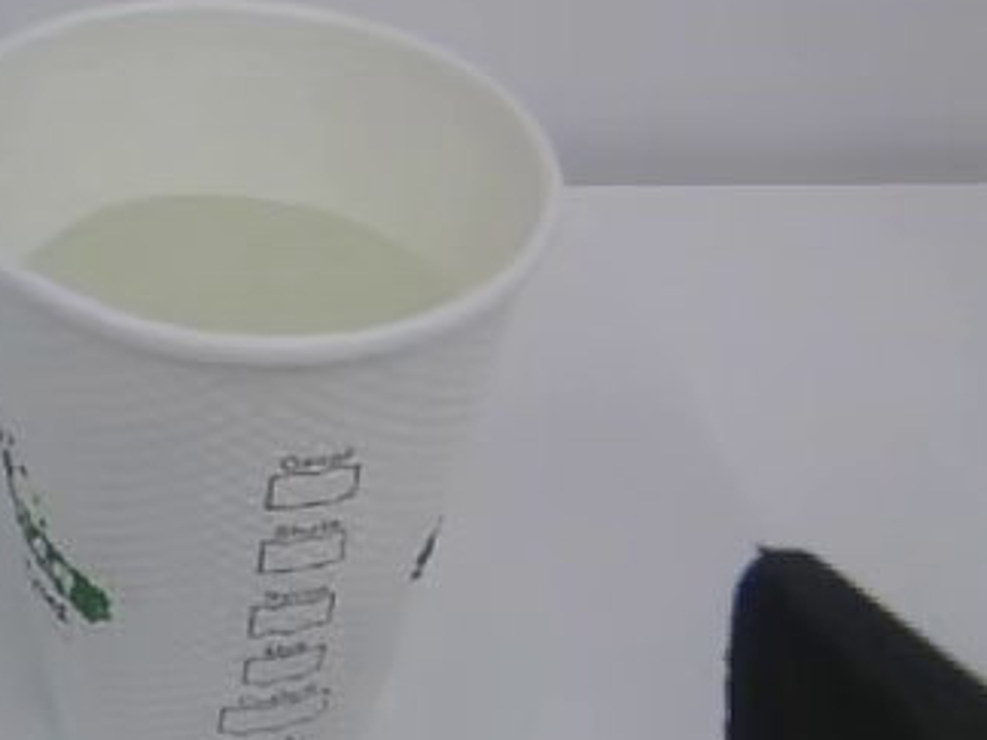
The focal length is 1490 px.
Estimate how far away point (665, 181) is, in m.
0.456
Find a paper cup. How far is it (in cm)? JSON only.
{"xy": [248, 473], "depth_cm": 17.7}
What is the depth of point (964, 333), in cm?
37.2
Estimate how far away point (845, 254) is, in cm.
39.9
